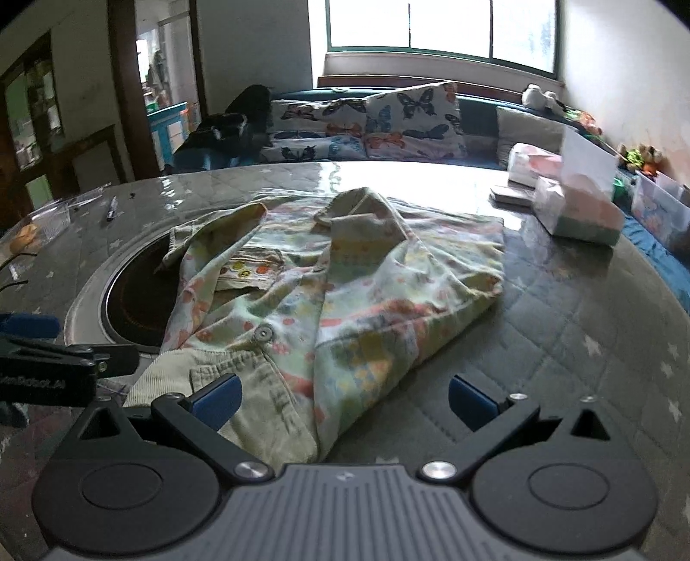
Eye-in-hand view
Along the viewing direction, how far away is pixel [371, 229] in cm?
About 29.2cm.
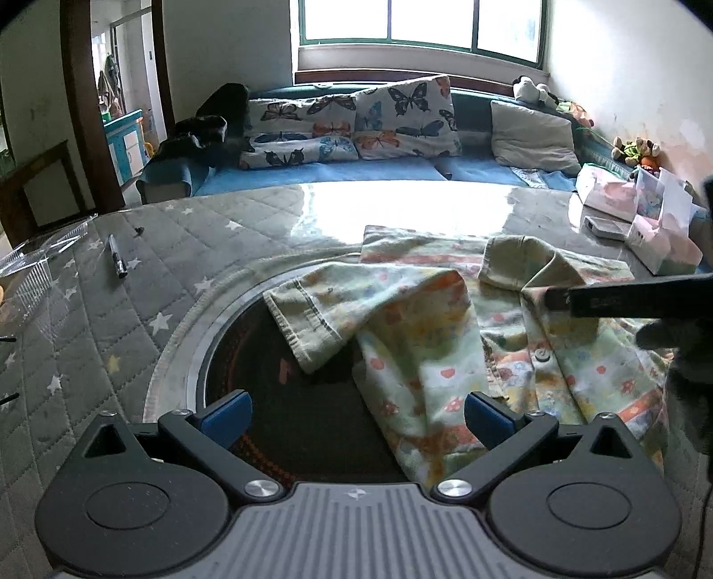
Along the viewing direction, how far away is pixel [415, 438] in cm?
About 18.3cm.
